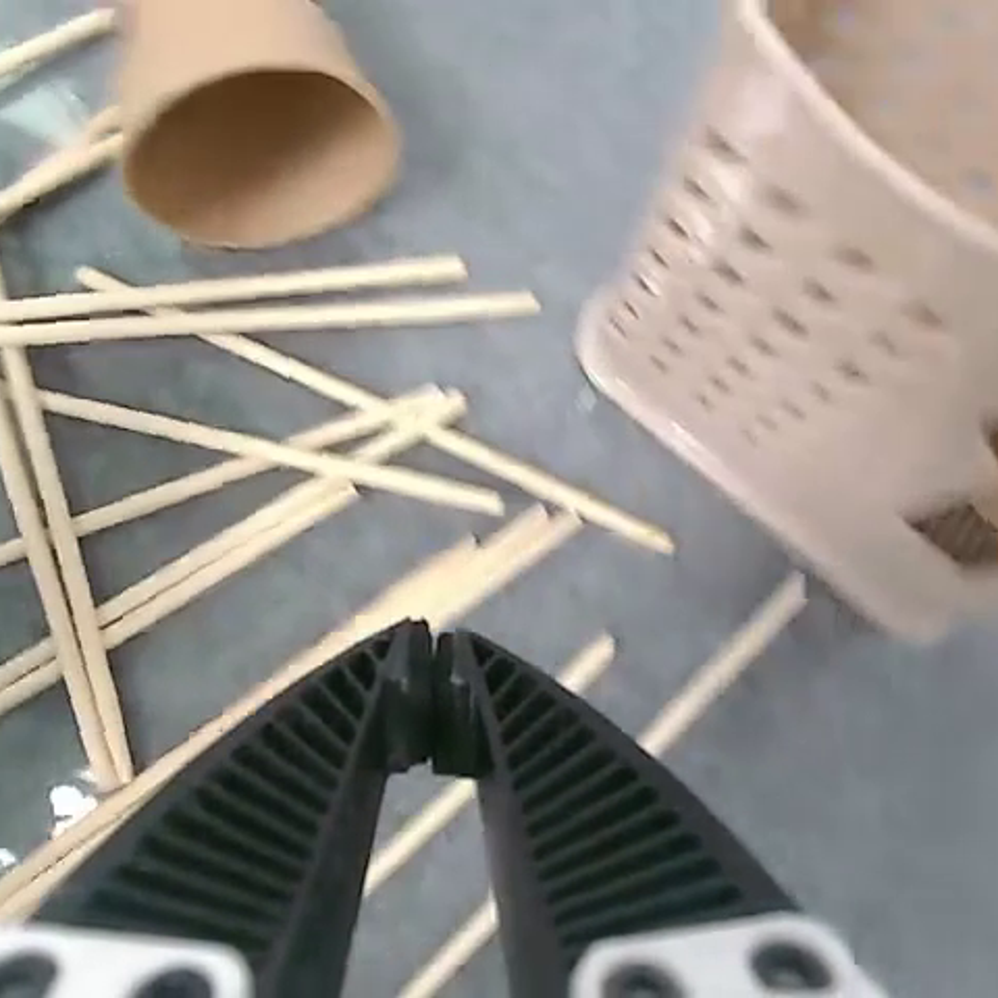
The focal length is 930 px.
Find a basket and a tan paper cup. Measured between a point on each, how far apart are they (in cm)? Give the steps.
Basket: pixel (878, 302), depth: about 17.5 cm
Tan paper cup: pixel (265, 140), depth: about 28.5 cm
Gap across the image: about 16.0 cm
Depth gap = 28.5 - 17.5 = 11.0 cm
Straight-line distance = sqrt(gap across the image^2 + depth gap^2) = sqrt(16.0^2 + 11.0^2) = 19.4 cm
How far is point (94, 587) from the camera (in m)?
0.267
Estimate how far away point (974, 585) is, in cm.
23.5
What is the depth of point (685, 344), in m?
0.243
